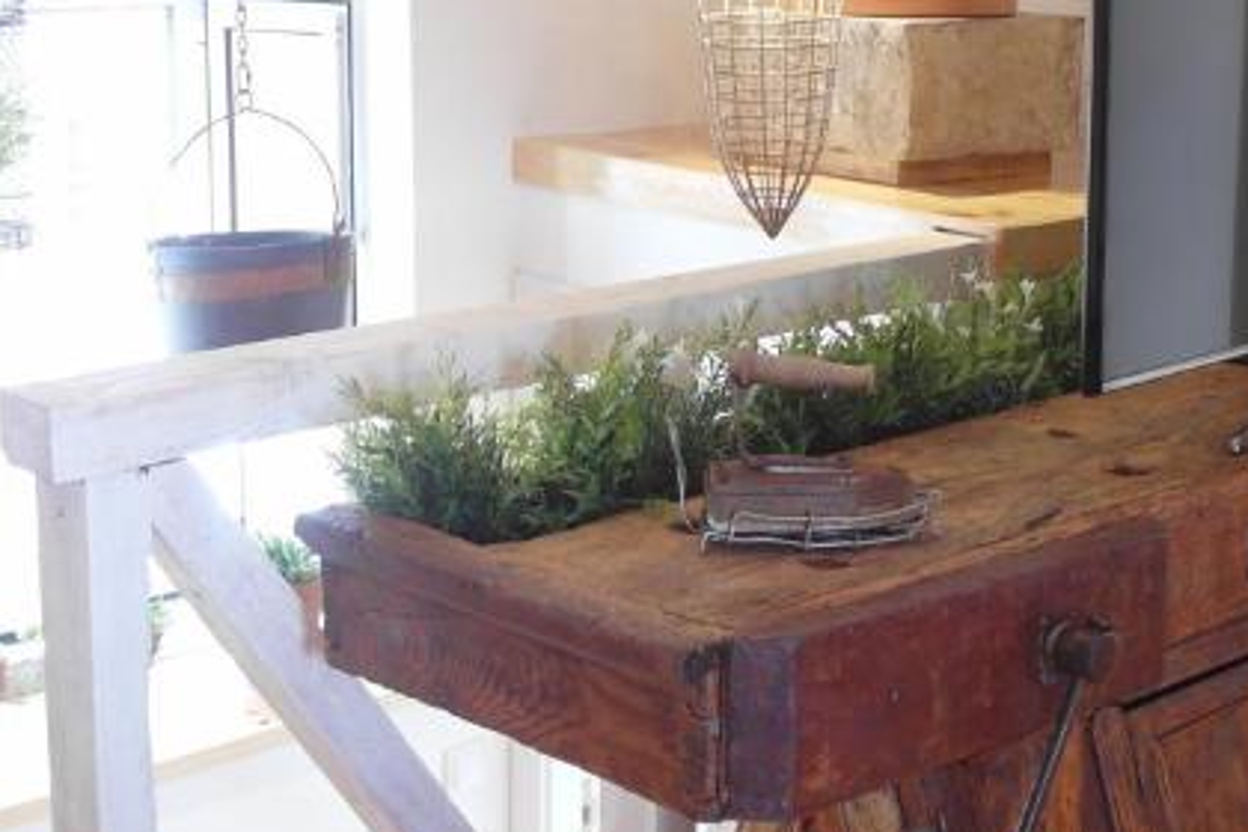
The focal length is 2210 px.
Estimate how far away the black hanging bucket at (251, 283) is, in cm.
283.2
